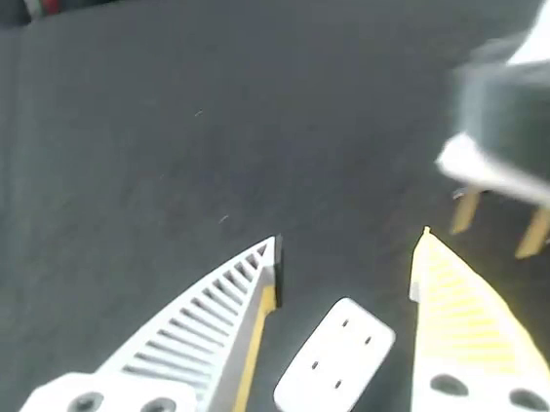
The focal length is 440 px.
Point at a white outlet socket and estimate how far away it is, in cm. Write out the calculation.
Position in the image: (333, 362)
Opposite edges: (302, 346), (365, 387)
Apparent size = √((365 − 302)² + (387 − 346)²) = 75 px
Physical size ≈ 3.9 cm
Distance from the camera = focal length × physical size / apparent size = 440 × 3.9 / 75 = 22.9 cm
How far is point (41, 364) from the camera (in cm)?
25.5
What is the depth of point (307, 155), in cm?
33.3
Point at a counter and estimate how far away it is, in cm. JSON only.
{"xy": [147, 139], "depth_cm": 37.7}
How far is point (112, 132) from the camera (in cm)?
39.1
